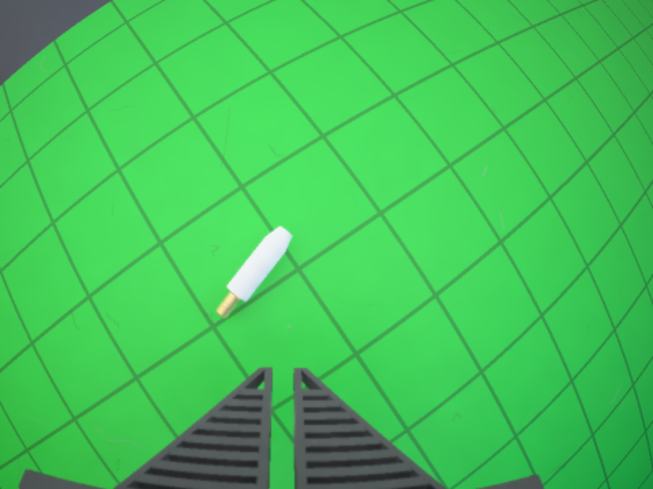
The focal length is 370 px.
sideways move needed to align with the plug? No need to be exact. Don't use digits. one centimetre to the left
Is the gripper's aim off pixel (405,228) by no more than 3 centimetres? no
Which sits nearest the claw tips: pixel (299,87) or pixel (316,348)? pixel (316,348)
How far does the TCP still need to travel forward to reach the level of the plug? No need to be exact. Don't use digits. five centimetres
